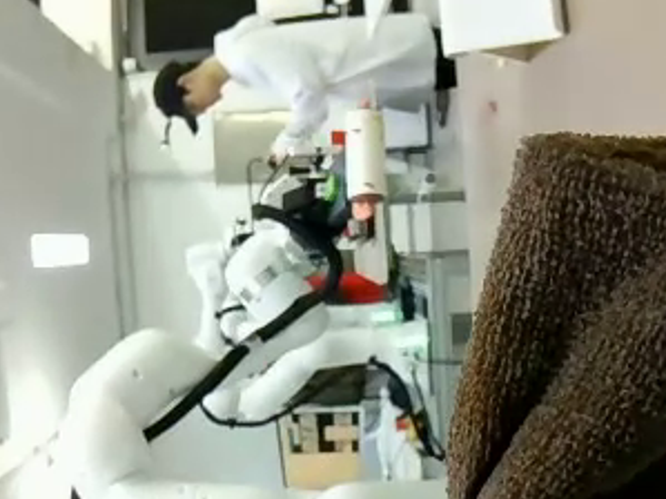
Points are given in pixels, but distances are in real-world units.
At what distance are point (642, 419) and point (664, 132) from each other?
434 millimetres

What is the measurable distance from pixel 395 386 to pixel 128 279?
3282 mm

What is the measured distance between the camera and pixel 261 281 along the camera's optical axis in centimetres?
116.0

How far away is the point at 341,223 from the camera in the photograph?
1.098 m

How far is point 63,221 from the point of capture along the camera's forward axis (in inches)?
184.02

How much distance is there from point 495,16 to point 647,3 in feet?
0.657

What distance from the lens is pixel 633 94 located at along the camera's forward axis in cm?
53.7

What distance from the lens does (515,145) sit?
851mm

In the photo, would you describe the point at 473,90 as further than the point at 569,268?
Yes

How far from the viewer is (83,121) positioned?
5.201 metres

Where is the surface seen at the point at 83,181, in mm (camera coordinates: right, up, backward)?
(-1617, 461, -5124)

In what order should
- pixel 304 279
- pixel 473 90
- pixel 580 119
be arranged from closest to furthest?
pixel 580 119
pixel 473 90
pixel 304 279

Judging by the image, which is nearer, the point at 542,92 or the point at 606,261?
the point at 606,261

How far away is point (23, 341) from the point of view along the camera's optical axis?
12.928 ft

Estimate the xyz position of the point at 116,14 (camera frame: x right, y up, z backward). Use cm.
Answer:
(-151.4, 168.4, -548.3)

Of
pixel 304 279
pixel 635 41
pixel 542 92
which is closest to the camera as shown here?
pixel 635 41

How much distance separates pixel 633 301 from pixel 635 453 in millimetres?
22

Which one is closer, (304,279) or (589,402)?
(589,402)

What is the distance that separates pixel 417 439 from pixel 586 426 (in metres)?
2.435

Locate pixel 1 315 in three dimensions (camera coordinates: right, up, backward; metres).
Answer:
(-1.589, -0.292, -3.670)

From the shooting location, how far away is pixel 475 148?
3.409 ft

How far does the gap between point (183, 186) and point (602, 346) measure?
5.555 metres

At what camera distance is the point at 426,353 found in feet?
7.701
